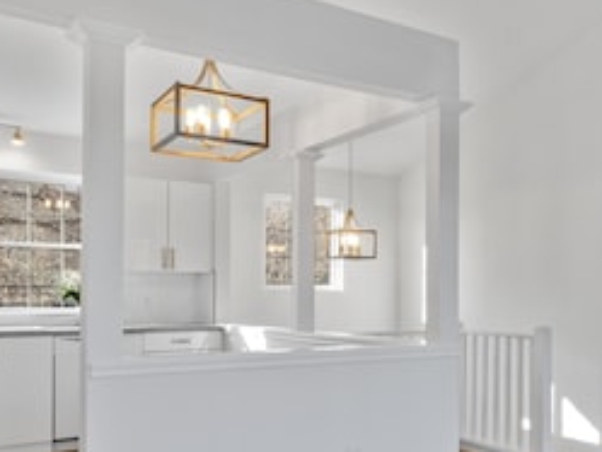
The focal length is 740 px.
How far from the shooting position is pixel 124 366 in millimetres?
3011

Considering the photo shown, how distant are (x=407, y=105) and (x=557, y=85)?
7.02 ft

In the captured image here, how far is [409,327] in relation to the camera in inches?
312

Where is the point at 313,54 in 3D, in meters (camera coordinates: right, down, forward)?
(0.08, -0.76, 3.46)

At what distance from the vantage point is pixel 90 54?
122 inches

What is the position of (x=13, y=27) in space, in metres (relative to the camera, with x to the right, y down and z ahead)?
(-1.48, -1.04, 4.59)

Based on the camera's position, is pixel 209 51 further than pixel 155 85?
No

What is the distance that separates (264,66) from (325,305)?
186 inches

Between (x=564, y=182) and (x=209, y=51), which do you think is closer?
(x=209, y=51)

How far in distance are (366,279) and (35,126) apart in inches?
134

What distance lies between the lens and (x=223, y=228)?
6.91 m

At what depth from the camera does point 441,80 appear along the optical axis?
12.4ft

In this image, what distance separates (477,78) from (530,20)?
3.32 feet

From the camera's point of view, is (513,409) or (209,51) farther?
(513,409)

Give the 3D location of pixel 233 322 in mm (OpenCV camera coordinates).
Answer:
(-552, 870, 6791)

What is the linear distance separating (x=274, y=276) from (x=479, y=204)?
211 centimetres

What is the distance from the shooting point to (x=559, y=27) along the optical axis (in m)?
5.38

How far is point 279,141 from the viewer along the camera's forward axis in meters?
5.95

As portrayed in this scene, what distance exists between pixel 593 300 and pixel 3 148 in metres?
4.73

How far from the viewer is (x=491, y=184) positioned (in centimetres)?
655

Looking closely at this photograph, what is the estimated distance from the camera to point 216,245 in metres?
6.96
